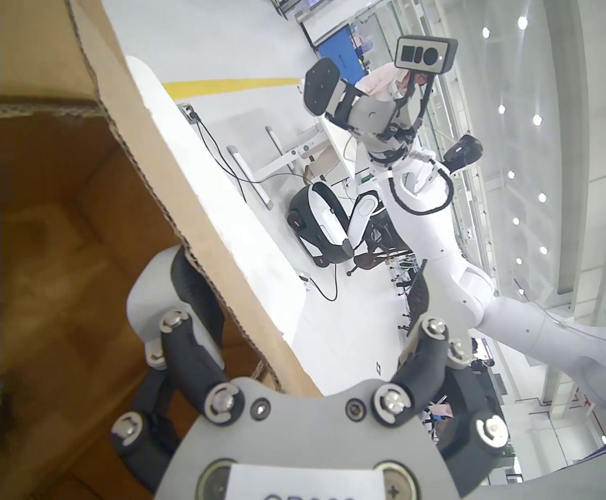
For the point at <213, 24> and the point at <200, 326>, how much farther from the camera is the first? I need it in centimetres. Leave out the unit.
174.6
What's the range from the camera to the point at <158, 348>? I need it in centimetres. Leave out the unit.
7.5
From the camera's point of view, which is nearer: the point at <325, 334> or the point at <449, 324>?
point at <449, 324>
How far away does the point at <174, 298> sit from the point where this was shot? I need it in centimetres. Leave out the unit.
7.7
Need depth of the point at <546, 355> from the camera. I need it in centimetres. Leave out the unit.
39.1
Estimate the true distance between the point at <174, 298> and the point at <213, 24>. I need it in centimetres. Leave out the unit.
274.4
How far apart, point to point, are the point at <200, 326> and the point at <546, 355>? I need it in centimetres. Leave out the unit.
60.9
